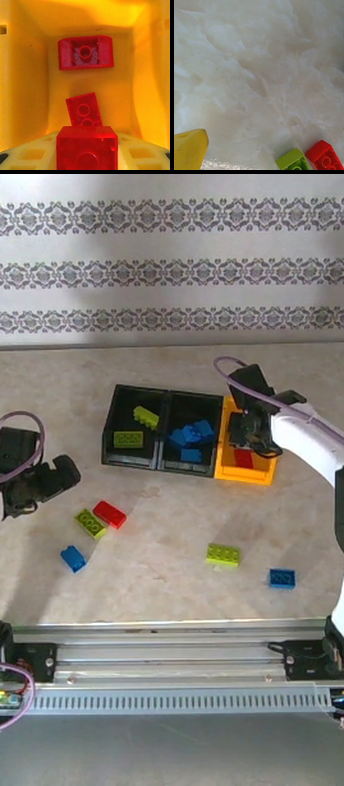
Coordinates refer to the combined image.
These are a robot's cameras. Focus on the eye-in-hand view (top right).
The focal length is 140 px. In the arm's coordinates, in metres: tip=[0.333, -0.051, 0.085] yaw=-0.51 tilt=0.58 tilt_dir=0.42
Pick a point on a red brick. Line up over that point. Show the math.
Red brick: pixel (324, 159)
Going straight down, the gripper lands at: (253, 115)
Error right in the image: about 0.085 m
Error up in the image: about -0.058 m
Image right, in the arm's axes = (cos(yaw), sin(yaw)) = (cos(-0.51), sin(-0.51)) = (0.873, -0.488)
Image up, in the arm's axes = (-sin(yaw), cos(yaw)) = (0.488, 0.873)
Move = error right * image right + error up * image up = 0.085 * (0.873, -0.488) + (-0.058) * (0.488, 0.873) = (0.046, -0.092) m
Goal = tip + move = (0.333, -0.051) + (0.046, -0.092) = (0.379, -0.143) m
Length of the move = sqrt(0.046^2 + (-0.092)^2) = 0.103 m
Lined up already (within 0.02 m)? 0.103 >= 0.02, so no
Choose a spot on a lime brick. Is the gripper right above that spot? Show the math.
Lime brick: pixel (292, 161)
Going straight down, the gripper lands at: (253, 115)
Error right in the image: about 0.039 m
Error up in the image: about -0.050 m
Image right, in the arm's axes = (cos(yaw), sin(yaw)) = (cos(-0.51), sin(-0.51)) = (0.873, -0.488)
Image up, in the arm's axes = (-sin(yaw), cos(yaw)) = (0.488, 0.873)
Move = error right * image right + error up * image up = 0.039 * (0.873, -0.488) + (-0.050) * (0.488, 0.873) = (0.010, -0.063) m
Goal = tip + move = (0.333, -0.051) + (0.010, -0.063) = (0.343, -0.114) m
Length of the move = sqrt(0.010^2 + (-0.063)^2) = 0.064 m
Lined up (within 0.02 m)? 0.064 >= 0.02, so no
